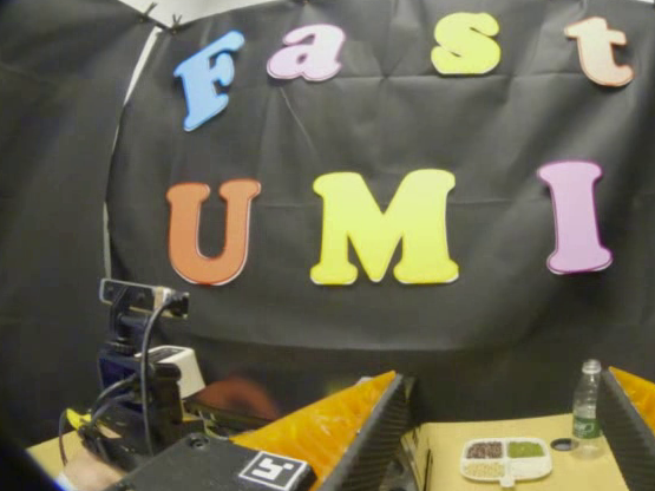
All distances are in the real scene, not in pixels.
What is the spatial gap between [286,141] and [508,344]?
0.815 meters

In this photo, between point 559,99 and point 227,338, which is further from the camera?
point 227,338

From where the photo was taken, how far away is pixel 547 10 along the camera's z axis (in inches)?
31.93

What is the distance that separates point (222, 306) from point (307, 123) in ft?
1.941

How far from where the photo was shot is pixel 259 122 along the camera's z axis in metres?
1.055

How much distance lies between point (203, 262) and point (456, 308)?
0.690m

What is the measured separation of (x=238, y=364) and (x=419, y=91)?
37.14 inches

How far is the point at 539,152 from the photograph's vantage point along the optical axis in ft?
2.565

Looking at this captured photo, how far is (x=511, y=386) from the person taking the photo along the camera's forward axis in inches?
29.62

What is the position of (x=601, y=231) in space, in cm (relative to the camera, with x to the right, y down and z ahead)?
(61.9, -3.2, 70.4)

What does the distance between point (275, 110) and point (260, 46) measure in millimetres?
306

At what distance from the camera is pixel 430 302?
84.1cm

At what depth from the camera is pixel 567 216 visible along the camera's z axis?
737mm

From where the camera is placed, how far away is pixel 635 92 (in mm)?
677

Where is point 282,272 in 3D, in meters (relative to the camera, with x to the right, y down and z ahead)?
(-0.118, 0.074, 0.965)

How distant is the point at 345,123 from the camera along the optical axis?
96.1 centimetres

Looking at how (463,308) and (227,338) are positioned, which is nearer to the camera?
(463,308)

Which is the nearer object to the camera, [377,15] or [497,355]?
[497,355]

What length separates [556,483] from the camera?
41.3 cm

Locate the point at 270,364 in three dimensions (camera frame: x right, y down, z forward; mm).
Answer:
(-172, 336, 944)

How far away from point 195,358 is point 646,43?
5.425ft
